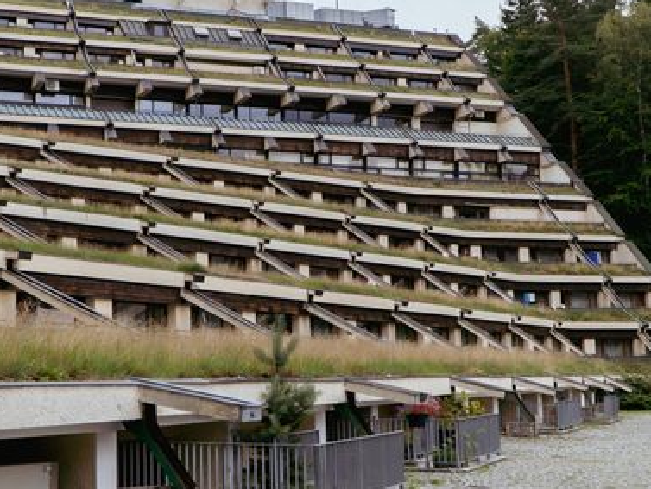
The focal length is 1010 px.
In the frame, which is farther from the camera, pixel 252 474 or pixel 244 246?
pixel 244 246

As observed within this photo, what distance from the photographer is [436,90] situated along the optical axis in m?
78.6

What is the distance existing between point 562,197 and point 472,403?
4209 cm

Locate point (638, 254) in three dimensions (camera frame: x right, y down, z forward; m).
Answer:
(21.14, 0.73, 70.92)

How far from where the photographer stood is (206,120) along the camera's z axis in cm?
6756

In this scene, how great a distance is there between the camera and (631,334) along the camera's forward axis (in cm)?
6658

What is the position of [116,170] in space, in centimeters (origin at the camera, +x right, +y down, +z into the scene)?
(-1144, -408, 5469)

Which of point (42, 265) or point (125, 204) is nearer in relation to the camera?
point (42, 265)

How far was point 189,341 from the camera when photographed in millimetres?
21254

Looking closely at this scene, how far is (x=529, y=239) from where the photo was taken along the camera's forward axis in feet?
229

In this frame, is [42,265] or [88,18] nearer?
[42,265]

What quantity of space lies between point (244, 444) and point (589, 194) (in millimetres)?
61350

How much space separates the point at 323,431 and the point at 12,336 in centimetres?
1091

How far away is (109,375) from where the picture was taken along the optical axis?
54.4 feet

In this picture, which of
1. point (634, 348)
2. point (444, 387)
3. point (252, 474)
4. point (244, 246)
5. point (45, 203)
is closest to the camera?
point (252, 474)

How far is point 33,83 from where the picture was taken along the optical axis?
64034 mm

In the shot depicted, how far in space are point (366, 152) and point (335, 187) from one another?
21.5 feet

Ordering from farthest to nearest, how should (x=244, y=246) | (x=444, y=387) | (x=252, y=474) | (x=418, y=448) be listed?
(x=244, y=246) → (x=444, y=387) → (x=418, y=448) → (x=252, y=474)

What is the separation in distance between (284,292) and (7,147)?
17412mm

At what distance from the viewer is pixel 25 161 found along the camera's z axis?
49.6 m

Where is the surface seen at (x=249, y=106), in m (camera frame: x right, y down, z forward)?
(-5.51, -9.99, 73.09)

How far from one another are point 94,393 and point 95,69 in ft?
176

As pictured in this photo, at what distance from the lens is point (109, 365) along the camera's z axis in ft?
54.9
